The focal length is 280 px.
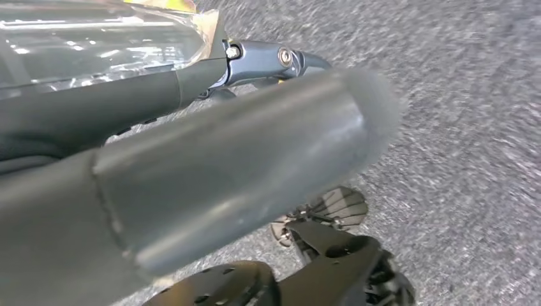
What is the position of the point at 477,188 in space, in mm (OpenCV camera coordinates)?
(159, 29, 210)

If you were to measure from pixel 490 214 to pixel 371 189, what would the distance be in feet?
0.286

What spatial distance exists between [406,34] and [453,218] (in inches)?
6.04

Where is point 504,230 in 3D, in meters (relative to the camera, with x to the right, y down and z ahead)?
(0.175, 0.060, 0.204)

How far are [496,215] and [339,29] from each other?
0.640 feet

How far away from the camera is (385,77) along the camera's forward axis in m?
0.230

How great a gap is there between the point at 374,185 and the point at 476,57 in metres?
0.127

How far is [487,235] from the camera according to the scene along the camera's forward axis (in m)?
0.207

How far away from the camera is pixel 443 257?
0.703 ft

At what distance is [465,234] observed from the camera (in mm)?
211

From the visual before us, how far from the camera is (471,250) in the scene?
8.24 inches

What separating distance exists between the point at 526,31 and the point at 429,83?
0.074 meters

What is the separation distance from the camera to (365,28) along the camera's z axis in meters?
0.237

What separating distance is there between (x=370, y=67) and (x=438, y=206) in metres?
0.126

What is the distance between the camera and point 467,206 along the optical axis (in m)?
0.211

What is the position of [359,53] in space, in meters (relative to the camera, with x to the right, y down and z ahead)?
(0.077, -0.084, 0.238)

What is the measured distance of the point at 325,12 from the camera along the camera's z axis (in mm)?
247

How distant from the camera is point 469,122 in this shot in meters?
0.213
